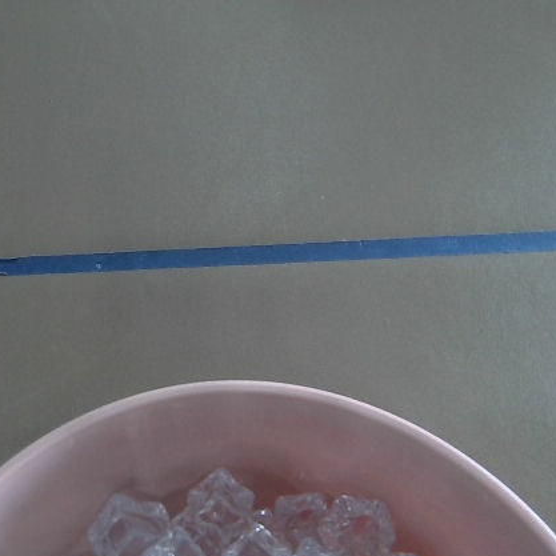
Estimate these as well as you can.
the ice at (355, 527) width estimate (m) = 0.024
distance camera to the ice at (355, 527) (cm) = 21.2
